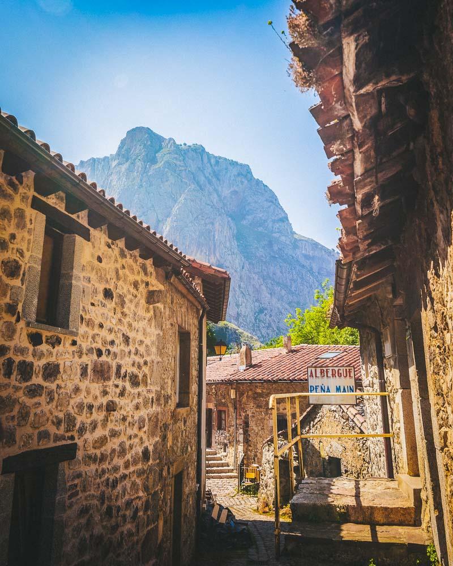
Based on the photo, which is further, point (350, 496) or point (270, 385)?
point (270, 385)

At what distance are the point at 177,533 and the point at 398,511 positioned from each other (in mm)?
3906

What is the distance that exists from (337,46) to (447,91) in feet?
2.09

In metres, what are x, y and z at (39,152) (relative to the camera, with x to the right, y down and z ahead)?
(-1.42, -0.99, 3.08)

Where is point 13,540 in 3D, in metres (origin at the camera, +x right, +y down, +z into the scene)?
(-1.70, 2.06, 3.25)

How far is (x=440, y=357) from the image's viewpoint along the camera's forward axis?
3.01 metres

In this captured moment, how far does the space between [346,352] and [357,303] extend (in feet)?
36.8

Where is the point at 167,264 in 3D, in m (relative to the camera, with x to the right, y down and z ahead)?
(-0.88, -0.28, 6.12)

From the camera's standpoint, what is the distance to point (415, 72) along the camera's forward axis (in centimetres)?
229

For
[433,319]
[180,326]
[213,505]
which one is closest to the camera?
[433,319]

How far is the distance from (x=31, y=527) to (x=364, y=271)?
4313 mm

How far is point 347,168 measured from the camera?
303 cm

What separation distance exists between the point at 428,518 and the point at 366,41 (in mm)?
4603

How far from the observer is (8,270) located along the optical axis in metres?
3.12

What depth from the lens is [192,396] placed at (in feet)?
27.7

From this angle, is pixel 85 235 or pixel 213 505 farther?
pixel 213 505

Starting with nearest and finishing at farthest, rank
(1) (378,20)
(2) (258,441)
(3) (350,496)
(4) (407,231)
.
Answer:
1. (1) (378,20)
2. (4) (407,231)
3. (3) (350,496)
4. (2) (258,441)

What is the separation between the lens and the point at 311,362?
717 inches

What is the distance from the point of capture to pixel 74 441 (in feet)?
12.6

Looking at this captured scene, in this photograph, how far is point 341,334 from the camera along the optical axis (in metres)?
34.8

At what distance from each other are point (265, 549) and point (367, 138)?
7895 mm

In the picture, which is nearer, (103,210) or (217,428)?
(103,210)

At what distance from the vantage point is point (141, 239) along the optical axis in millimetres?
4898
